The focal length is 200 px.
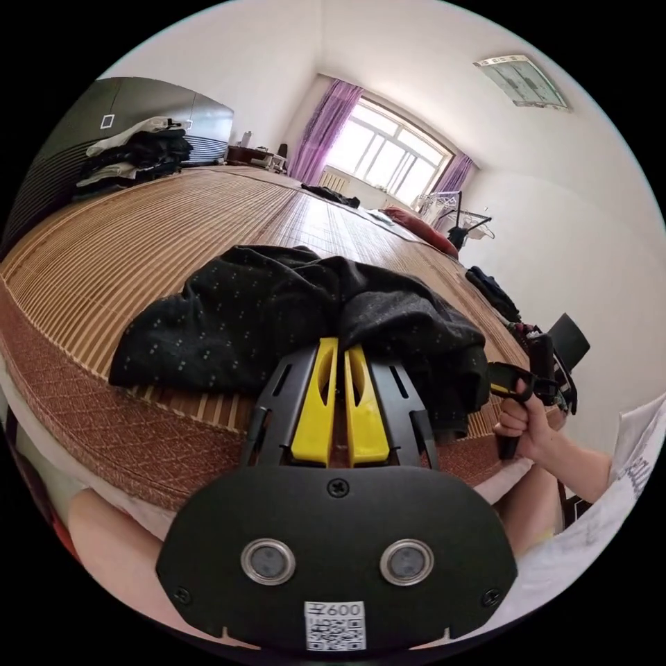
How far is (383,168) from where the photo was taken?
150.32 inches

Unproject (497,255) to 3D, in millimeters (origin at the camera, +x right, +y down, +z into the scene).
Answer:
(3296, -1695, 2928)

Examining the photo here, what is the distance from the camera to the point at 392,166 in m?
3.759

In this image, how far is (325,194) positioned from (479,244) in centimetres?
409.8

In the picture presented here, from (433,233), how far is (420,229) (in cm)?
17.2

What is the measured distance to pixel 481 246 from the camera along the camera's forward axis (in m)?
3.327

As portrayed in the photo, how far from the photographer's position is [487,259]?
317.2 centimetres

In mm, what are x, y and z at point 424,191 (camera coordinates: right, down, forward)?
(2479, -4065, 4156)

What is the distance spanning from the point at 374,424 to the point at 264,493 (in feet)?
0.156

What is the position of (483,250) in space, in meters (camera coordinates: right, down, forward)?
(3.235, -1.948, 3.285)

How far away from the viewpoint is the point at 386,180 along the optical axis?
4030 millimetres

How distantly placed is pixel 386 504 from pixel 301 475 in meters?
0.026

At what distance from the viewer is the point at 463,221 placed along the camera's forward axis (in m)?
3.044

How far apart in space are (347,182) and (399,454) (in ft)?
18.505

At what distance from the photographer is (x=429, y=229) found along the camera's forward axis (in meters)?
1.615

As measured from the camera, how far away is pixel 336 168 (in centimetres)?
373.8

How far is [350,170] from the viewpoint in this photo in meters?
3.852
